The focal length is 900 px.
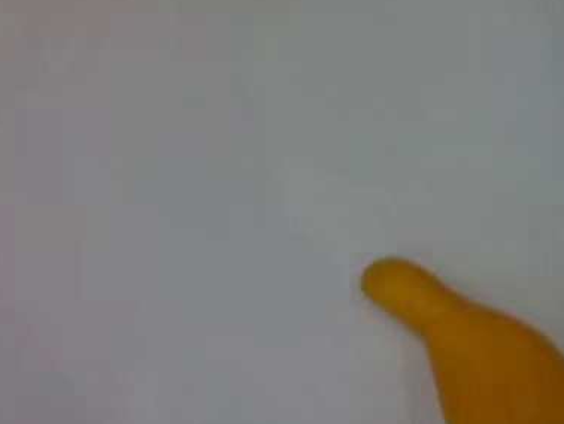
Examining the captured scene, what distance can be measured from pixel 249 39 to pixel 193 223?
7.1cm

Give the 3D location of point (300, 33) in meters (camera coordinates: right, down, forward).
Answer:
(0.007, -0.064, 0.319)

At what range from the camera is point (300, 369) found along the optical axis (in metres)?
0.28

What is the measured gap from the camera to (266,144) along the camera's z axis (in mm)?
308

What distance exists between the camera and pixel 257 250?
295 millimetres

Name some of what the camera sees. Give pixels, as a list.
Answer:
- banana [511, 412]

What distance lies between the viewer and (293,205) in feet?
0.98

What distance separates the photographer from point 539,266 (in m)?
0.27

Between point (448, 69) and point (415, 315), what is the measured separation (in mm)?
88

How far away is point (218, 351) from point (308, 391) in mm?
32

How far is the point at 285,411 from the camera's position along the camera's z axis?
0.905 ft

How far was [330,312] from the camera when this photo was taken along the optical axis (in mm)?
283

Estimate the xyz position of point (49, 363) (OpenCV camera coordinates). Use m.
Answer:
(-0.075, 0.049, 0.298)

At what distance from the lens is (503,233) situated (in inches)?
10.98

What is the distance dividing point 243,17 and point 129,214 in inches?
3.27
